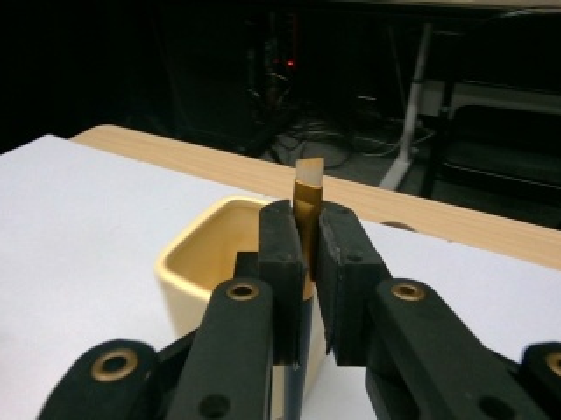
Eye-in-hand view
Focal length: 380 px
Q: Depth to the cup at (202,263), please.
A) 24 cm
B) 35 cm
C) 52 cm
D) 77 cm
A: A
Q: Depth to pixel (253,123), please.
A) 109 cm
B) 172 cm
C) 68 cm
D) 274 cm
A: B
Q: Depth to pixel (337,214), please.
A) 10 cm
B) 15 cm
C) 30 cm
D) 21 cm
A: A
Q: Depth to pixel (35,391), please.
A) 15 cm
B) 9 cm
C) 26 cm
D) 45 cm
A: C
